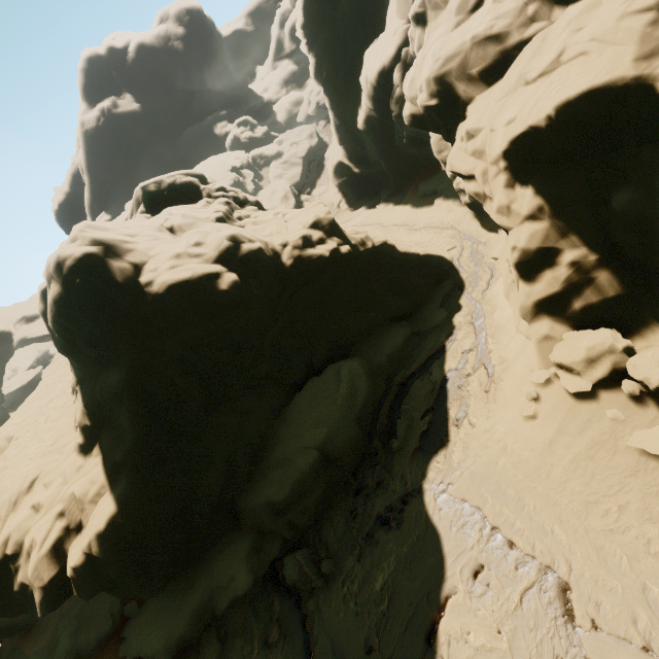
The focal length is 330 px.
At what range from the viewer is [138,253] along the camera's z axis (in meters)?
10.2

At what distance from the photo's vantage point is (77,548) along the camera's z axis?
971 cm

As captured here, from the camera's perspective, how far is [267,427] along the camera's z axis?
1284cm

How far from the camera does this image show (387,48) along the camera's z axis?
72.8 ft

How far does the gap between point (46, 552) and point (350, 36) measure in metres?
39.4

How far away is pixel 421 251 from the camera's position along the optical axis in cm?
1717

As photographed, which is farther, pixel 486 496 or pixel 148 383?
pixel 148 383

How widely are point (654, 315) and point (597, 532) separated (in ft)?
18.1

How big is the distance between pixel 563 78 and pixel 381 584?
14475 millimetres

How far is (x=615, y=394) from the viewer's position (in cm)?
829

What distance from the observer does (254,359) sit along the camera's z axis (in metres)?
13.7

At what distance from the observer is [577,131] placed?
852 centimetres

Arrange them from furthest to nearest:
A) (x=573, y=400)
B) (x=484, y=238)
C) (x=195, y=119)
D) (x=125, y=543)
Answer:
(x=195, y=119) → (x=484, y=238) → (x=125, y=543) → (x=573, y=400)

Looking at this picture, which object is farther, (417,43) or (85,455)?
(417,43)

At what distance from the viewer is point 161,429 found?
1105 cm

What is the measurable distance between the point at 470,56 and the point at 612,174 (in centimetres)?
653

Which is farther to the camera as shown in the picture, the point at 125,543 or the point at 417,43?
the point at 417,43

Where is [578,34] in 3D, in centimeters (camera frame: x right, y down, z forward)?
(663, -786, 878)

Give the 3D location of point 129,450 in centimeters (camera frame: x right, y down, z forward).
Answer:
(-623, 377, 1026)

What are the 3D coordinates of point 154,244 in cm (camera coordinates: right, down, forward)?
(-573, -279, 1081)

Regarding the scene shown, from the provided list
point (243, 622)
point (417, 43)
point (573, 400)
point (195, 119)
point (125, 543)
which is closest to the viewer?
point (573, 400)

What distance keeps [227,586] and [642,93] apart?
17672 mm

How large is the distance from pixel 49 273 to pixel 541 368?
1456 centimetres
